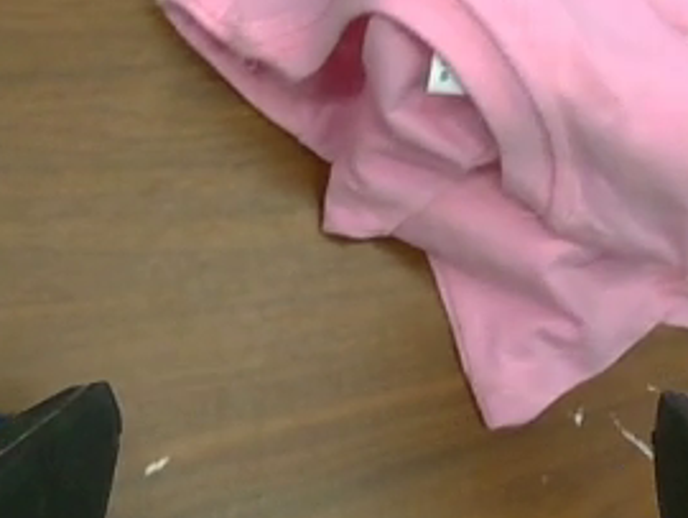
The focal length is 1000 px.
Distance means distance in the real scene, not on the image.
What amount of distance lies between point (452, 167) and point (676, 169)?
3.00 inches

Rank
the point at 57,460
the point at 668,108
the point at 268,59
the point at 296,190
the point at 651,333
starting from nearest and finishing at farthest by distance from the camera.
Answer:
the point at 57,460 < the point at 668,108 < the point at 268,59 < the point at 296,190 < the point at 651,333

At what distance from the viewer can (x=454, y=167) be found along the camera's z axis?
13.50 inches

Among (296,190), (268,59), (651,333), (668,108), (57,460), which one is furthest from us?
(651,333)

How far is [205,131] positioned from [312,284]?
69 mm

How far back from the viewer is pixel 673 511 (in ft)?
0.426

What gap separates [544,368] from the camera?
0.394m

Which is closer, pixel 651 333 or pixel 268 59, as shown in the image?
pixel 268 59

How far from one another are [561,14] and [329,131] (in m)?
0.106

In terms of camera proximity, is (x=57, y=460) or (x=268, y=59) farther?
(x=268, y=59)

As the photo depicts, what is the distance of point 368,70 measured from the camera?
1.022 ft

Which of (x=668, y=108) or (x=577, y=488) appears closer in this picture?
(x=668, y=108)

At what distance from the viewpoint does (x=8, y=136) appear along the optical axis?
348 millimetres

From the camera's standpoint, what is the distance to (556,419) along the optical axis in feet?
1.341

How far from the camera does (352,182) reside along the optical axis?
0.362m

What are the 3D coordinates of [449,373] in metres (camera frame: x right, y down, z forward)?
(0.043, 0.046, 0.395)

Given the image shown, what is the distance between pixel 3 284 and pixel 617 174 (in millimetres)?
209

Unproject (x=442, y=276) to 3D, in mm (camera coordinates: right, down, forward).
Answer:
(40, 7, 393)

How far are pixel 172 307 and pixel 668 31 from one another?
19.8 cm

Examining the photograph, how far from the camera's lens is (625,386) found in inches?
16.61

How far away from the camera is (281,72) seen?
1.135 feet

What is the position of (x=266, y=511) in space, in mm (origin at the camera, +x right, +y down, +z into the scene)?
(-27, 91, 364)

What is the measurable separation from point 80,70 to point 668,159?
20.6 cm
